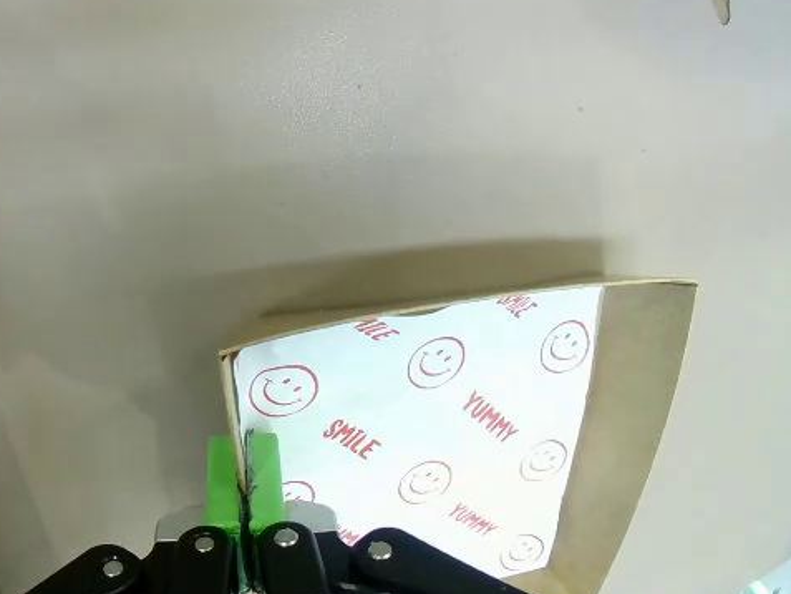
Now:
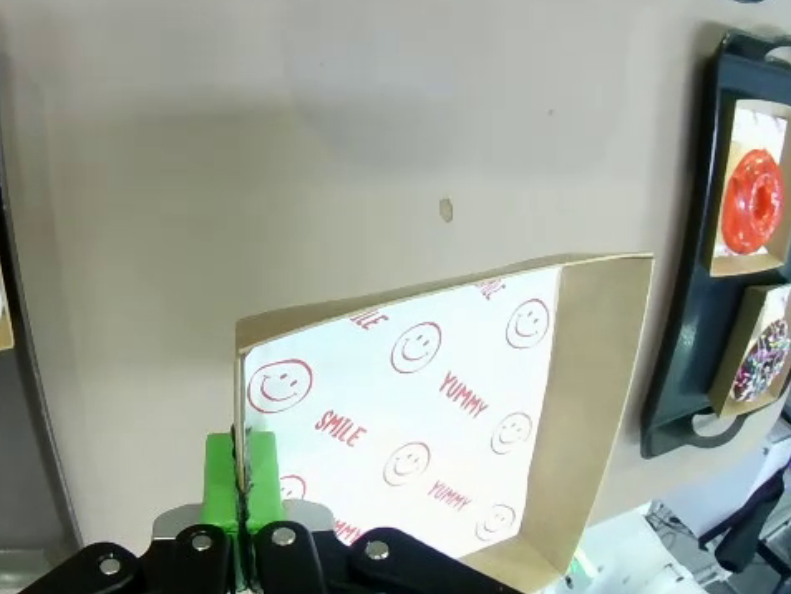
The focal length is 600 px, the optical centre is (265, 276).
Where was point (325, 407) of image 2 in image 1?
moved
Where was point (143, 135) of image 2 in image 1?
out of view
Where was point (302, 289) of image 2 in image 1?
[489, 143]
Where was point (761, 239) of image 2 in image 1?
out of view
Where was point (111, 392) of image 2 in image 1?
[59, 406]
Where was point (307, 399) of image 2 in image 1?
moved
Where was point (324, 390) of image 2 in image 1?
moved
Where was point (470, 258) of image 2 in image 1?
[760, 101]
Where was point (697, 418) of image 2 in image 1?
out of view
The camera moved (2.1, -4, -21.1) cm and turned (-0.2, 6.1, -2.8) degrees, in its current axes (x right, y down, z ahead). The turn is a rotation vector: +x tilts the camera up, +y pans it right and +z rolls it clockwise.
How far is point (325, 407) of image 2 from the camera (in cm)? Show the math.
Match in image 1: it moved, so can't triangulate
Estimated depth ≈ 15.4 cm
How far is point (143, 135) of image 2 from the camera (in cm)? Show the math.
Match in image 1: out of view, so can't triangulate
Estimated depth ≈ 30.9 cm
